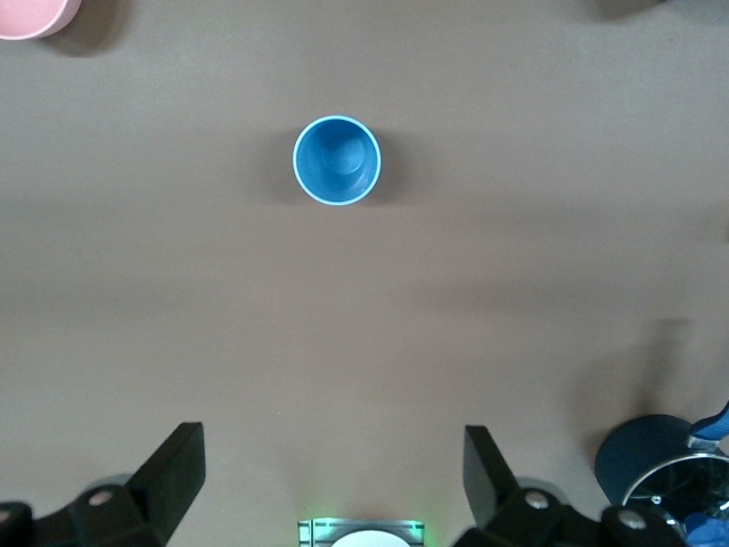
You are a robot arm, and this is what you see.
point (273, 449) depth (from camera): 636 millimeters
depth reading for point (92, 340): 575 millimeters
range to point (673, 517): 560 millimeters
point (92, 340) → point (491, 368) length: 528 millimeters
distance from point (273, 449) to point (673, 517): 537 millimeters
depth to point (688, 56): 457 millimeters
